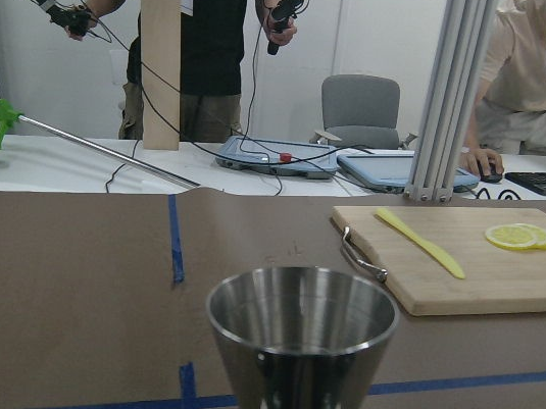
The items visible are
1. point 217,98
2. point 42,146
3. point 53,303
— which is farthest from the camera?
point 217,98

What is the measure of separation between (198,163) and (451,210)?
665 mm

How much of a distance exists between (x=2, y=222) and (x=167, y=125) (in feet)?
2.38

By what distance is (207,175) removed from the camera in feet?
3.57

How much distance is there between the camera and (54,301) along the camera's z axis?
16.16 inches

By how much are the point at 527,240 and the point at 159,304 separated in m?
0.44

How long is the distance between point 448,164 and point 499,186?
60.8cm

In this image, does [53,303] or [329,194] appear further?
[329,194]

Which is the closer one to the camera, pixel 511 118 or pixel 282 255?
pixel 282 255

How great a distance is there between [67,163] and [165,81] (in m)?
0.32

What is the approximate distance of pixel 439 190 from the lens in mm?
735

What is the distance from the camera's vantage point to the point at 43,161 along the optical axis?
106.6cm

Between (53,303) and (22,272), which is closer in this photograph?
(53,303)

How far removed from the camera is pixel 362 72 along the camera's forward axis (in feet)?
8.81

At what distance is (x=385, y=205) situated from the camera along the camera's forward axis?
70.3 cm

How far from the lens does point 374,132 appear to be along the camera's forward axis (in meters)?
2.39

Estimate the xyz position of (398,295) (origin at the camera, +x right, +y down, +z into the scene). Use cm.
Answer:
(12.3, 8.9, 46.8)

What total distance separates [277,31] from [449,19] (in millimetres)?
756

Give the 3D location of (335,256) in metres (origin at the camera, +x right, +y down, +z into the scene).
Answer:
(0.071, 0.060, 0.547)

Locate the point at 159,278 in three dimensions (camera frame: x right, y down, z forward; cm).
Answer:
(-11.2, 7.4, 46.4)

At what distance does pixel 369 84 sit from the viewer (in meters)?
2.36

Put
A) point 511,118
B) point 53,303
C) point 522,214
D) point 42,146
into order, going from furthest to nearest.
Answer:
point 511,118, point 42,146, point 522,214, point 53,303

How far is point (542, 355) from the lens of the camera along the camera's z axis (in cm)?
41.2
